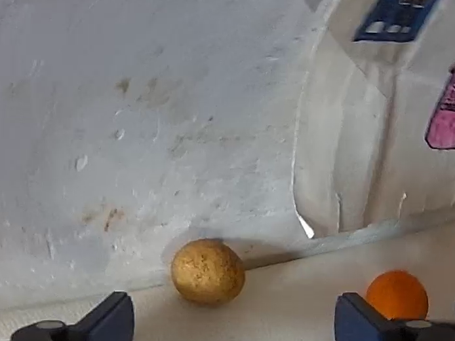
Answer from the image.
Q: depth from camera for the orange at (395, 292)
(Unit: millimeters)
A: About 221 millimeters.
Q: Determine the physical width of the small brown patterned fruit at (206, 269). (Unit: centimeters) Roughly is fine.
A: I'd say 3 centimeters.
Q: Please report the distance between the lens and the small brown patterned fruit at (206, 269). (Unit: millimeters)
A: Roughly 181 millimeters from the viewpoint.
